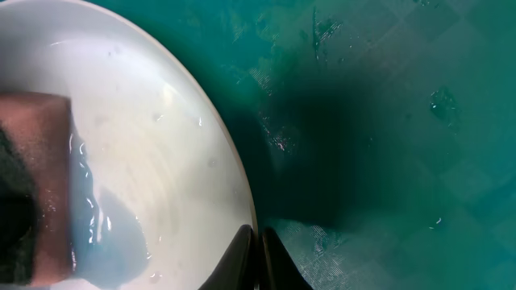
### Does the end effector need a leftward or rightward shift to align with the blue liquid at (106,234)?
Left.

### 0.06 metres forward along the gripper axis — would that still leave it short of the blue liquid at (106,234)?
No.

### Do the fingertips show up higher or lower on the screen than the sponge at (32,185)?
Lower.

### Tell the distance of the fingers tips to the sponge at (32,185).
0.114 metres.

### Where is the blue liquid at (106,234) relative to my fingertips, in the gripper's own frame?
Left by 0.076 metres, then down by 0.025 metres, then forward by 0.028 metres.

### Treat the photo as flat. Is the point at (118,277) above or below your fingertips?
Below.

